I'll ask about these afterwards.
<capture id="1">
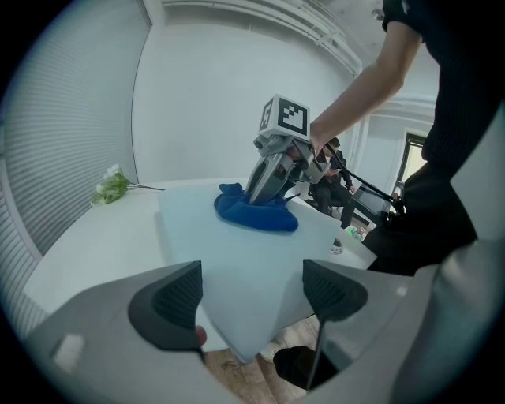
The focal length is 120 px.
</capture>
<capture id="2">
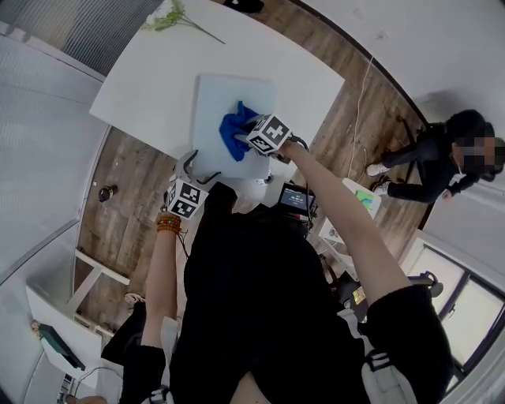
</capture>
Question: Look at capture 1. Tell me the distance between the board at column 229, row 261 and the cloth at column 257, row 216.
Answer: 75 millimeters

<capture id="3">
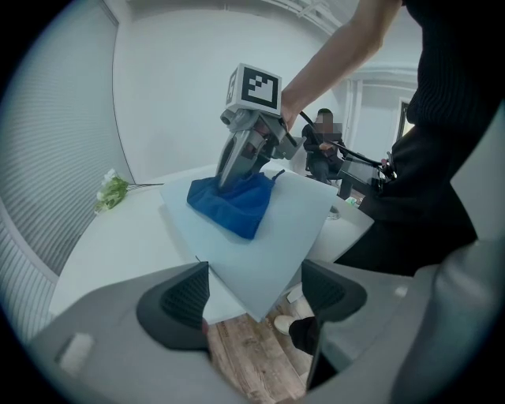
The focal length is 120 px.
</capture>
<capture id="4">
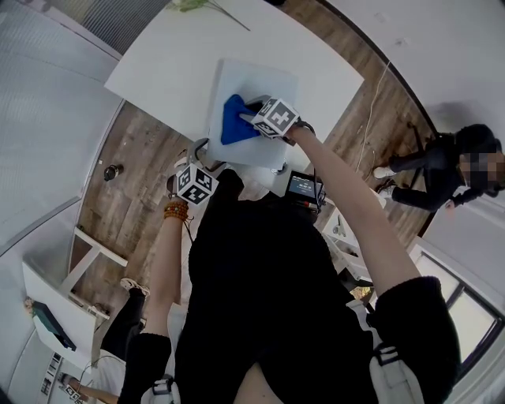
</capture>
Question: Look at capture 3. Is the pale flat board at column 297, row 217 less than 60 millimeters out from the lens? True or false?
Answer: false

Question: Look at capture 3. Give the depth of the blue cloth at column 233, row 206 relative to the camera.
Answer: 156 millimeters

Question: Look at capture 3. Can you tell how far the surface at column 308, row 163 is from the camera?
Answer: 1722 millimeters

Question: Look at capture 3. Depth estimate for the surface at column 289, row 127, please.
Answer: 182 millimeters

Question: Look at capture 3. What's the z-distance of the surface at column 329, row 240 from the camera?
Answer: 163 millimeters

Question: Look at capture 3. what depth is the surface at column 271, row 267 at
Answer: 101 millimeters

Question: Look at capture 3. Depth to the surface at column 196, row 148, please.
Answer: 829 millimeters

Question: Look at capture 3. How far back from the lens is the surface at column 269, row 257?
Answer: 106 millimeters

